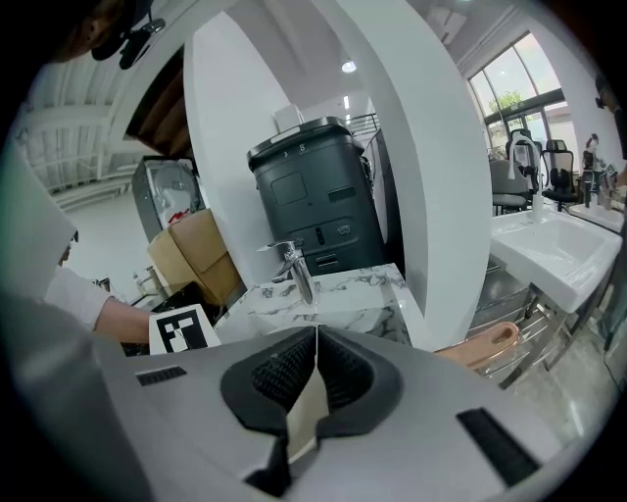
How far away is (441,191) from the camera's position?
27.1 cm

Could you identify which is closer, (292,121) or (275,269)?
(275,269)

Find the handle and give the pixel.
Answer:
(480, 342)

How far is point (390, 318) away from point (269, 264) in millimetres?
841

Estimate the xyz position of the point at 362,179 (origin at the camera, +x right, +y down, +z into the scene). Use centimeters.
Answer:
(22.3, -32.8, 63.8)

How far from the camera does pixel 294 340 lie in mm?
81

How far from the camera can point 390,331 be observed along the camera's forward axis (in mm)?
311

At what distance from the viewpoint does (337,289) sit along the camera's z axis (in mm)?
395

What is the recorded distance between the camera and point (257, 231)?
3.021ft

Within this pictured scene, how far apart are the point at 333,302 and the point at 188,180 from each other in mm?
1945

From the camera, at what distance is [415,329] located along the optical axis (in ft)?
0.568

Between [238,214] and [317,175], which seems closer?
[317,175]

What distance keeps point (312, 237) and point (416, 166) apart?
526mm

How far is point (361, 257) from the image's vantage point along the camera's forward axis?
0.712m

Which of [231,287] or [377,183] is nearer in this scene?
[231,287]

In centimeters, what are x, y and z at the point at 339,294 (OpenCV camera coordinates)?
(6.4, 11.8, 38.0)

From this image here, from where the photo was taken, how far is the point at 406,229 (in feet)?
1.626

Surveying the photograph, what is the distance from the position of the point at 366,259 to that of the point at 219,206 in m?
0.809
